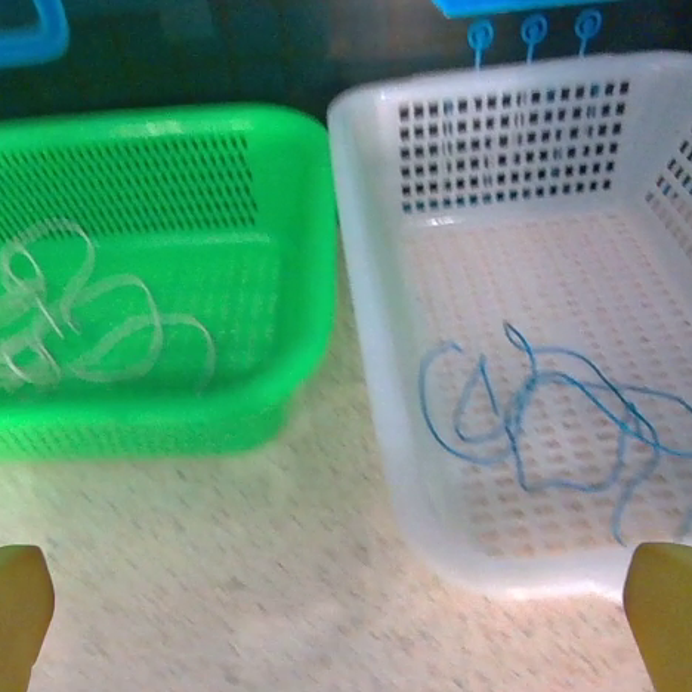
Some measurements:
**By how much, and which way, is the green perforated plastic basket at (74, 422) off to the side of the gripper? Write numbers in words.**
Eleven centimetres left.

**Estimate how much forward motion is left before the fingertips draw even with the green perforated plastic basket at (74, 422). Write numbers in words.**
Fourteen centimetres.

